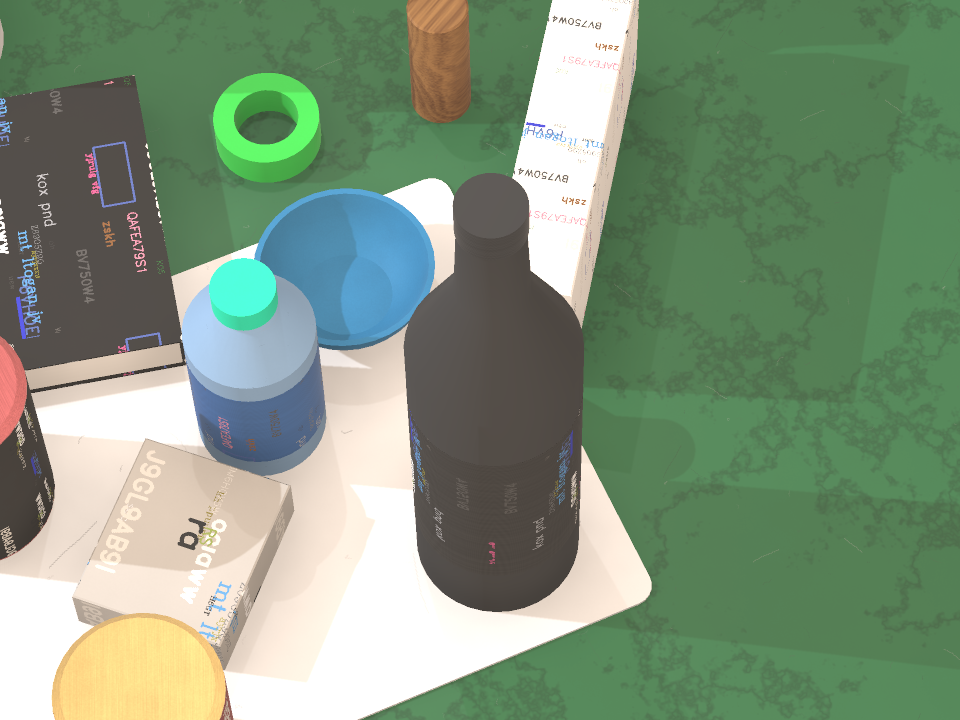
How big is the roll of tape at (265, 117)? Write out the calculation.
Physical size ~ 5.6 cm
Edge pixels: (259, 73), (275, 181)
Size in the image = sqrt((275 - 259)**2 + (181 - 73)**2) = 109 px
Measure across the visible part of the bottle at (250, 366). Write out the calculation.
Physical size ~ 6.0 cm
Edge pixels: (189, 374), (319, 358)
Size in the image = sqrt((319 - 189)**2 + (374 - 358)**2) = 131 px
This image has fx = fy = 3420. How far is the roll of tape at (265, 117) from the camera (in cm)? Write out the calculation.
Depth = focal length * physical size / size in the image = 3420 * 5.6 / 109 = 175.7 cm
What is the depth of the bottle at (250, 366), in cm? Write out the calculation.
Depth = focal length * physical size / size in the image = 3420 * 6.0 / 131 = 156.6 cm
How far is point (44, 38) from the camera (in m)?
1.741
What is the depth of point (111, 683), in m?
1.449
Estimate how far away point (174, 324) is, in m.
1.631
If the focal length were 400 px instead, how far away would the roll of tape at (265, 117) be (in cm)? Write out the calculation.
Depth = focal length * physical size / size in the image = 400 * 5.6 / 109 = 20.6 cm
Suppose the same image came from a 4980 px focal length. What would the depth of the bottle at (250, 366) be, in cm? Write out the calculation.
Depth = focal length * physical size / size in the image = 4980 * 6.0 / 131 = 228.1 cm
